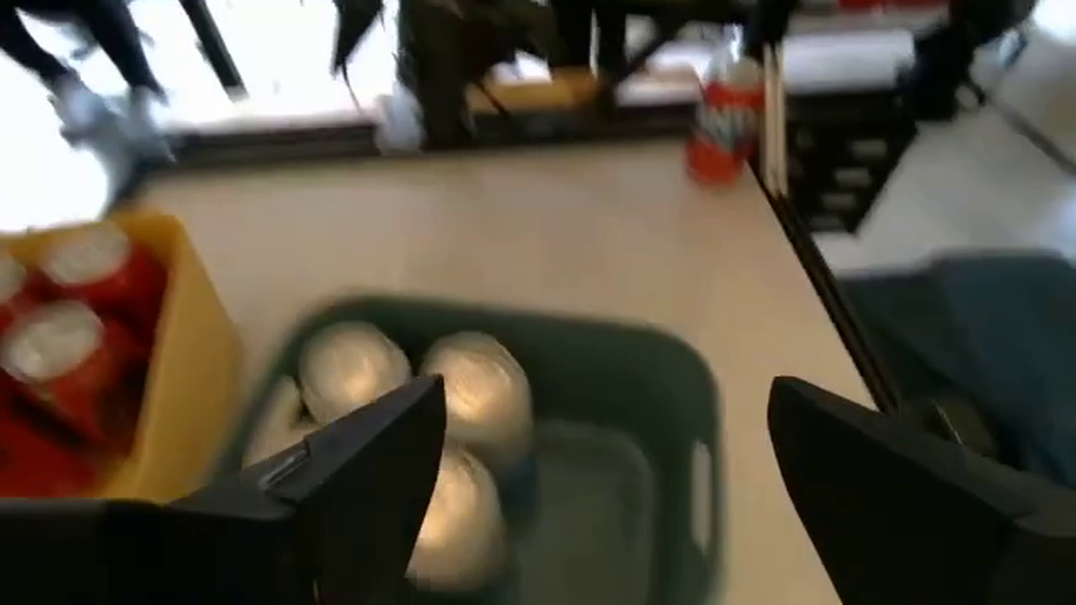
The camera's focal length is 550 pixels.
The red soda can seen at (723, 143) lies at roughly 0.582 m from the camera.
To grasp the red soda can seen at (723, 143), the gripper must open about 0.067 m.
The physical length of the red soda can seen at (723, 143) comes to roughly 0.130 m.
